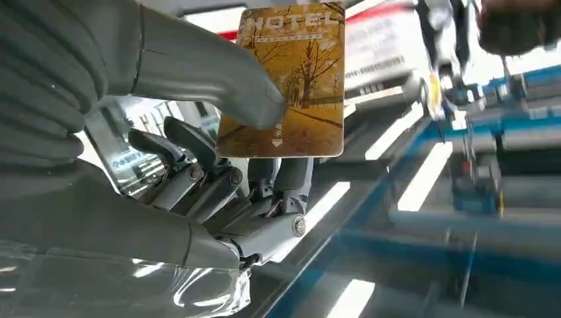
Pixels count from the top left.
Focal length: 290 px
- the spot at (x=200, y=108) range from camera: 3.70 metres
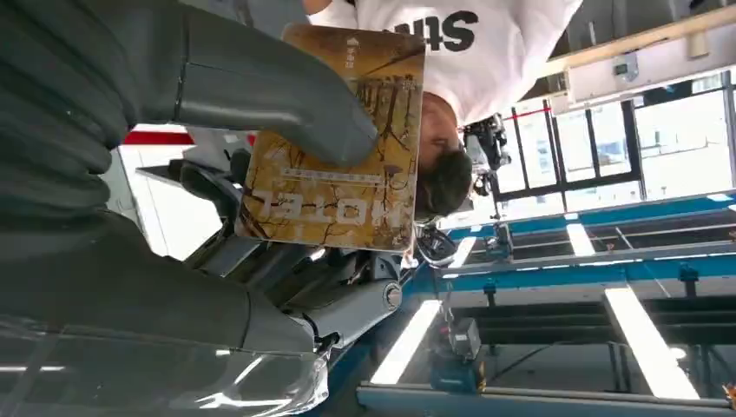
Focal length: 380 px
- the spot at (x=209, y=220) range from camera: 3.55 metres
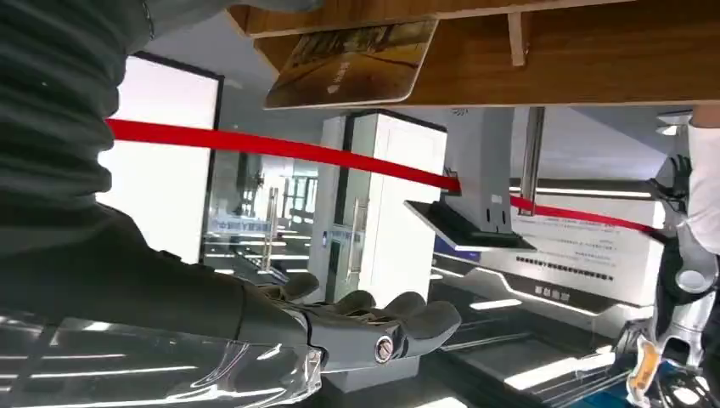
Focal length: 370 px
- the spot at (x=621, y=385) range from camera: 4.16 metres
